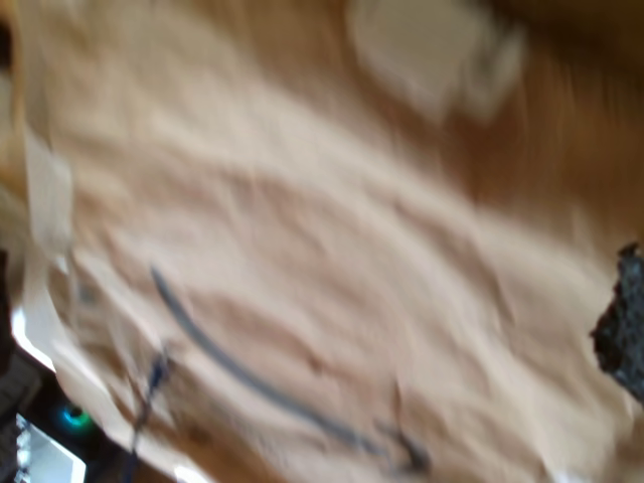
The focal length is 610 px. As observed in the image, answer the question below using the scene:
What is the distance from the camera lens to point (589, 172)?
0.286 m

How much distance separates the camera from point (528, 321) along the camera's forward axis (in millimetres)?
353

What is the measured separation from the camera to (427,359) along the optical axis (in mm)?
414

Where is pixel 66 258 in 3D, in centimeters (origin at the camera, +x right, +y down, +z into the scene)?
(-22.4, 1.1, 54.7)

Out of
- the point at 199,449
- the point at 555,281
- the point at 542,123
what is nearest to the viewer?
the point at 542,123

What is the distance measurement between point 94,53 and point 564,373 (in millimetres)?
338

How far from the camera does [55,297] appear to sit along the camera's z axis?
0.595 metres

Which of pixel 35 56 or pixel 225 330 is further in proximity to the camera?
pixel 225 330

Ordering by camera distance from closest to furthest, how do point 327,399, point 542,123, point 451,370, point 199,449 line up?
point 542,123, point 451,370, point 327,399, point 199,449

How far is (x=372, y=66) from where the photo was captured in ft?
0.946

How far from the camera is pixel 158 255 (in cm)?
48.2

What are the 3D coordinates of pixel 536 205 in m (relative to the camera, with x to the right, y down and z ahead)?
(0.108, -0.020, 0.307)

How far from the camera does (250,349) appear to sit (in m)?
0.499

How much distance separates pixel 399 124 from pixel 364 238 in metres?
0.087

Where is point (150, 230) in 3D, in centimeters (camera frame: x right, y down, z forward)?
(-12.9, -1.1, 46.8)

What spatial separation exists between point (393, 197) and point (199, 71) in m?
0.125

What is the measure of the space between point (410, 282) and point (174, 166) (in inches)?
6.82

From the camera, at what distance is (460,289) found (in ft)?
1.190

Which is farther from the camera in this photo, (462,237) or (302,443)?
(302,443)

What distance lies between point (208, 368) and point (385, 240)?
0.254m

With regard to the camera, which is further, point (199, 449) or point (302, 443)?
point (199, 449)

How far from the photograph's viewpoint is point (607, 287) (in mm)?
316

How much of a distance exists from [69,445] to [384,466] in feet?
5.002
